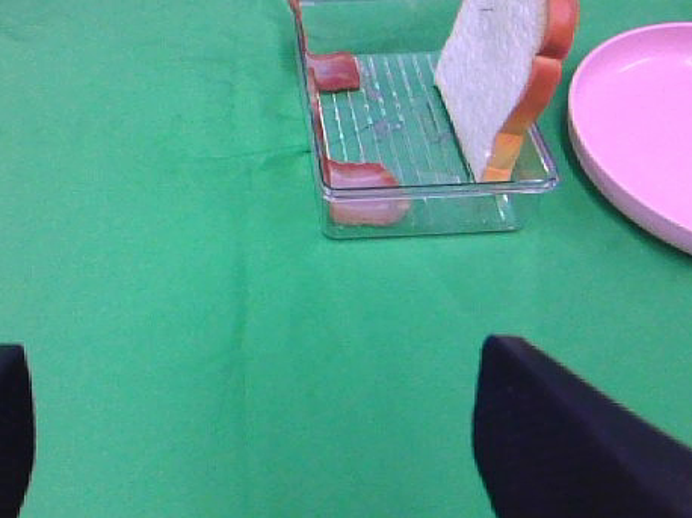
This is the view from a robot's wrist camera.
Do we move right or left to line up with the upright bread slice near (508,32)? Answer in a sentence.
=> Pretty sure it's right.
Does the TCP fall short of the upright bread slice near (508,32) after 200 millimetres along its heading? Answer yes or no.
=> Yes
